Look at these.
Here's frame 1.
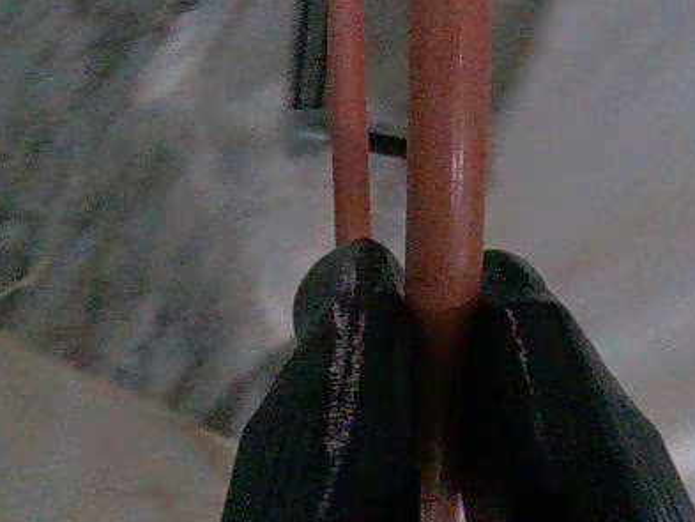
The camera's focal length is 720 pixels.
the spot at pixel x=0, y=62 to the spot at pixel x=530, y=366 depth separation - 84.4 cm
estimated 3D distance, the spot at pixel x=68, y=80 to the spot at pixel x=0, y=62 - 8.9 cm
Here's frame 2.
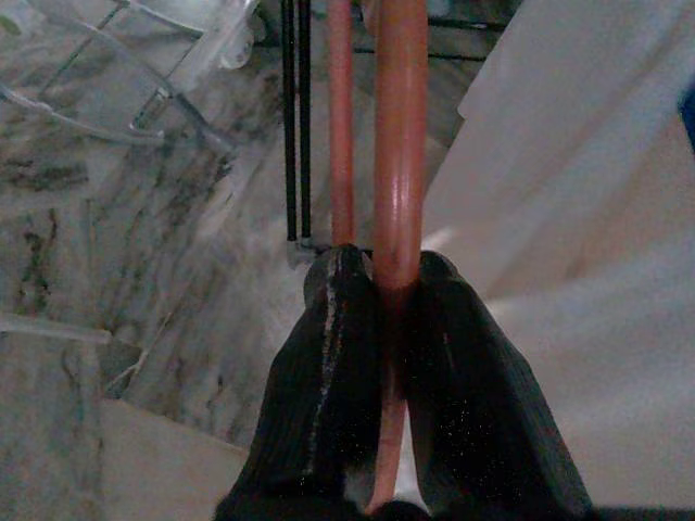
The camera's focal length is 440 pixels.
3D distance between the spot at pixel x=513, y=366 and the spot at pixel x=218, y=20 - 106.2 cm
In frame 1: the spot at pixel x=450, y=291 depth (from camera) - 7.6 cm
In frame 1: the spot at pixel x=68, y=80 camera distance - 90.7 cm
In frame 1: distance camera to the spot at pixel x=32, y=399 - 75.7 cm
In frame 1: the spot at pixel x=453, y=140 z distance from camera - 7.3 cm
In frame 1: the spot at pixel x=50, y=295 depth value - 80.5 cm
